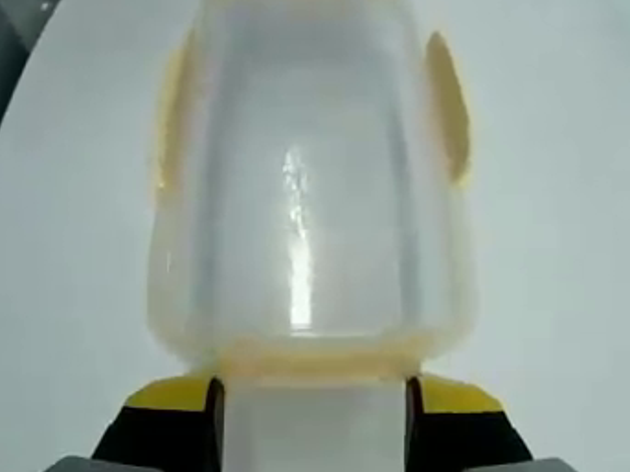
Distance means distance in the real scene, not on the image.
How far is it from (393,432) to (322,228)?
109mm

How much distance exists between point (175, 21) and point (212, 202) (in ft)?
0.526

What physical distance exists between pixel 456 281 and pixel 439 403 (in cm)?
11.9

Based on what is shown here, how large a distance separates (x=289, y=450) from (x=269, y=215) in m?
0.118

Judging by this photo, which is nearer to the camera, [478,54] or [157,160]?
[157,160]

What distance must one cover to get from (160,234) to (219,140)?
0.063 metres

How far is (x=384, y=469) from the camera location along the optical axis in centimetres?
16.8

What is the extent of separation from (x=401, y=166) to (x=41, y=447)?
0.264 meters

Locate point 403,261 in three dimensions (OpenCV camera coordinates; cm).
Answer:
(4.2, 1.3, 18.4)

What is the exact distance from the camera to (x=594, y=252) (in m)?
0.206

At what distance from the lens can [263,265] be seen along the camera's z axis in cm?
18.0

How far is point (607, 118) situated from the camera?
0.795 feet

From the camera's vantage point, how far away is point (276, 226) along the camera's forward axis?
0.189 metres

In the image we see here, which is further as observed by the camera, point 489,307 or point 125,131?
point 125,131

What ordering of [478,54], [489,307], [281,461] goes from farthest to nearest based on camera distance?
[478,54], [489,307], [281,461]

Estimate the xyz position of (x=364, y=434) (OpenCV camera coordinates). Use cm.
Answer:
(2.5, 9.8, 17.3)

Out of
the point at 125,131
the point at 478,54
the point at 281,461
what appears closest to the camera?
the point at 281,461

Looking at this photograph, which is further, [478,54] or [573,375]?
[478,54]

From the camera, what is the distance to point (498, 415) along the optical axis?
7.9 cm

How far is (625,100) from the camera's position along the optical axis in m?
0.253

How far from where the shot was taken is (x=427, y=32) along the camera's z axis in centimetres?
25.5

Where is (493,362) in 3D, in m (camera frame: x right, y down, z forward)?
(0.095, 0.069, 0.185)

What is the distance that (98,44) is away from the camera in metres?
0.242
